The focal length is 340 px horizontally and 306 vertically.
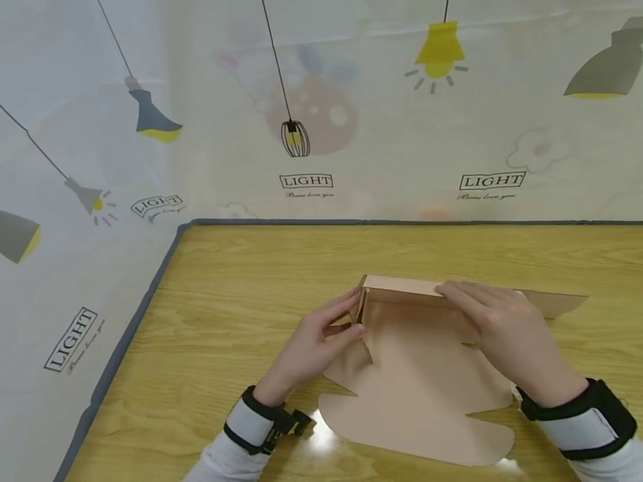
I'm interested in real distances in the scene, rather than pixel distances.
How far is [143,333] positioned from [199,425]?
0.672 feet

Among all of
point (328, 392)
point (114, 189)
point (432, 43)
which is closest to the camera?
point (432, 43)

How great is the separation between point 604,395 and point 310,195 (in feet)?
1.56

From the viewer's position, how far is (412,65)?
0.40 metres

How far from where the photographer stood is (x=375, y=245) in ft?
2.05

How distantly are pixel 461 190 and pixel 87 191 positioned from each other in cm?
57.3

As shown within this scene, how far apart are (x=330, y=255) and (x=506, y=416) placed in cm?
36.3

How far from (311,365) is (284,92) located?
0.39m

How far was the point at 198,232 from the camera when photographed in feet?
2.30

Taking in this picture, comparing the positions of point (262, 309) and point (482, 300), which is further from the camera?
point (262, 309)

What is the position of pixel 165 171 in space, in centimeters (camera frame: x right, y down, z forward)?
(-25.8, -12.8, 54.9)

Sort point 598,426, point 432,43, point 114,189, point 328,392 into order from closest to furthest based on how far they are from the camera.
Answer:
1. point 598,426
2. point 432,43
3. point 328,392
4. point 114,189

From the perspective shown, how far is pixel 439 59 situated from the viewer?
388 millimetres

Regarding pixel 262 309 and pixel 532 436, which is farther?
pixel 262 309

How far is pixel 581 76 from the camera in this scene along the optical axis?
1.284ft

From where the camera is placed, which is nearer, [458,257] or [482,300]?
[482,300]

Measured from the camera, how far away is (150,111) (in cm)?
45.4

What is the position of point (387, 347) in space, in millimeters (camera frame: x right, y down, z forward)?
(98, 175, 498)

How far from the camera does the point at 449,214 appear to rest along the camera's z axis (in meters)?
0.59

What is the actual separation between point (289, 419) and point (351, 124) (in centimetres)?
42.9

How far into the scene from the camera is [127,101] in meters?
0.44

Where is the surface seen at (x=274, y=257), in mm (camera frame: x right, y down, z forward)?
(-89, 35, 639)

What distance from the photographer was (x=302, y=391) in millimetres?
478
